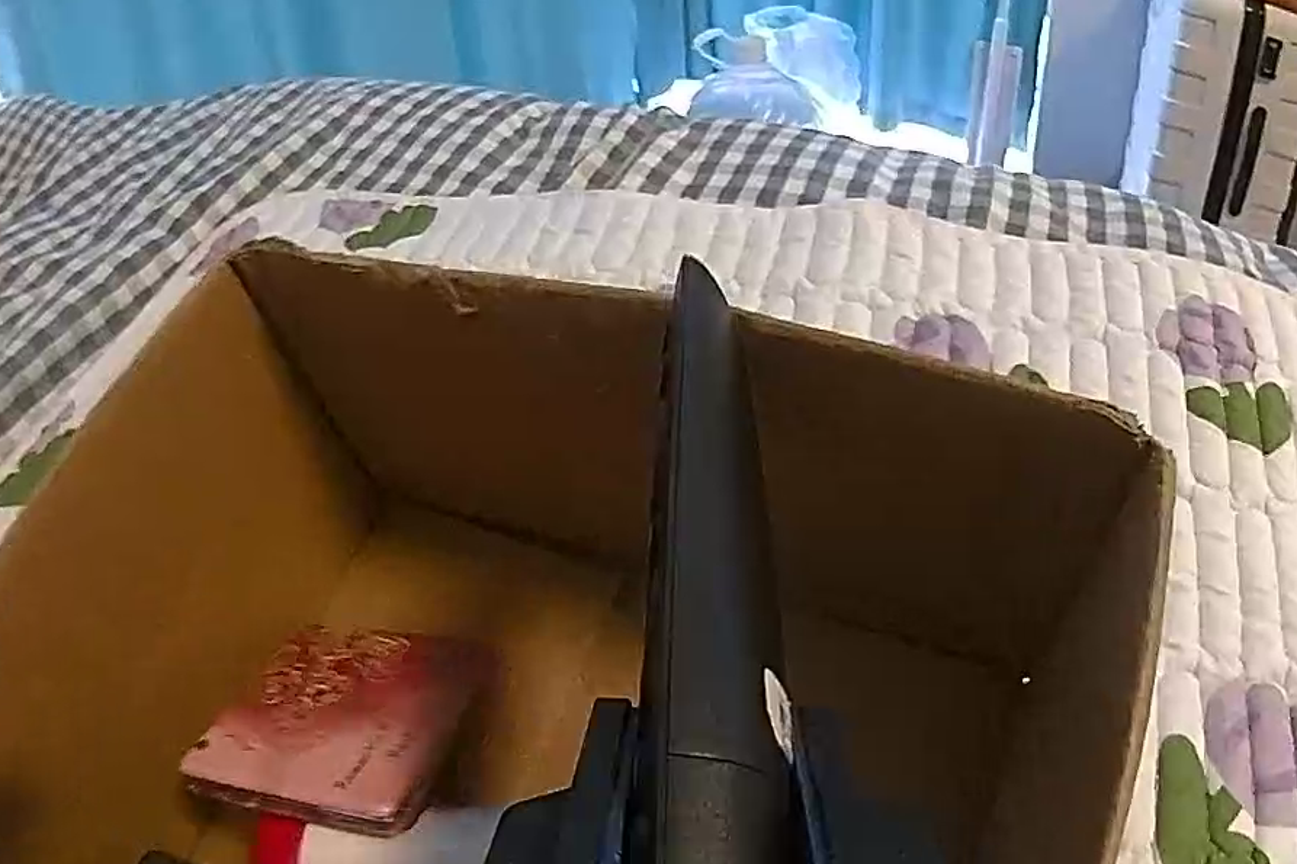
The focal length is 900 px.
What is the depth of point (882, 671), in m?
0.234
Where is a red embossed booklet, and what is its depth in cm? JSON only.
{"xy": [344, 728], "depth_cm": 20.6}
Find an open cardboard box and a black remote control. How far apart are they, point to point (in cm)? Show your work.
Open cardboard box: at (134, 568), depth ≈ 18.9 cm
Black remote control: at (715, 684), depth ≈ 10.3 cm
Offset across the image ≈ 14.4 cm
Depth offset = 18.9 − 10.3 = 8.6 cm
Distance = √(offset across the image² + depth offset²) = √(14.4² + 8.6²) = 16.8 cm
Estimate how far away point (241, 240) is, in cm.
37.9
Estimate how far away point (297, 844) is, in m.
0.185
